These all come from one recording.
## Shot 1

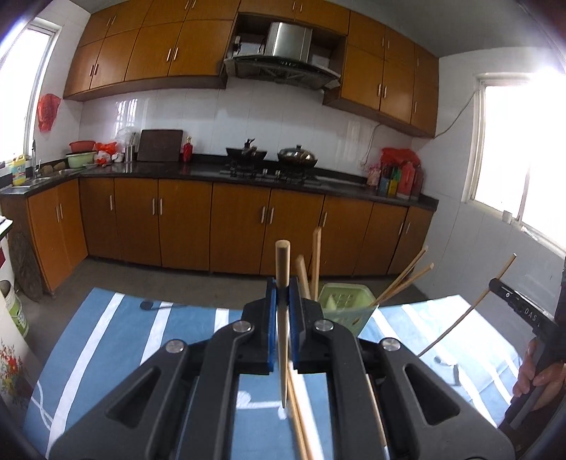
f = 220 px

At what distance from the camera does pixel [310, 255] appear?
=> ~1.7 m.
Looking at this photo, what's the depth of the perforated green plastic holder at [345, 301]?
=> ~0.4 m.
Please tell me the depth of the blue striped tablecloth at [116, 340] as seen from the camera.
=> ~0.3 m.
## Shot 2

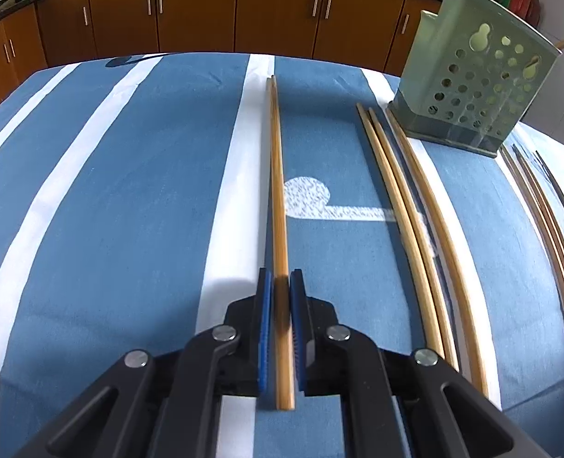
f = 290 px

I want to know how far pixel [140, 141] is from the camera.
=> ~0.2 m.
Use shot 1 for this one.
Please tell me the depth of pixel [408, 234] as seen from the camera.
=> ~1.7 m.
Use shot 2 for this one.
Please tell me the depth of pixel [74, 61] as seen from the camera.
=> ~1.1 m.
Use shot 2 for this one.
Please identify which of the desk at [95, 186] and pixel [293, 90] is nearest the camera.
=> The desk at [95, 186].
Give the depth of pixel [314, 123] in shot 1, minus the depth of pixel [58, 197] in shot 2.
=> 1.7 m.
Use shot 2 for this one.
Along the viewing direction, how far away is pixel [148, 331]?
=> ~0.1 m.
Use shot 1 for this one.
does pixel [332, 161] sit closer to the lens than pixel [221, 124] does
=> Nope.
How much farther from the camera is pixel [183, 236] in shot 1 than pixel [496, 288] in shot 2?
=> 1.3 m.
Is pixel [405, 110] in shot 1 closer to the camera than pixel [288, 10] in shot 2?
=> Nope.
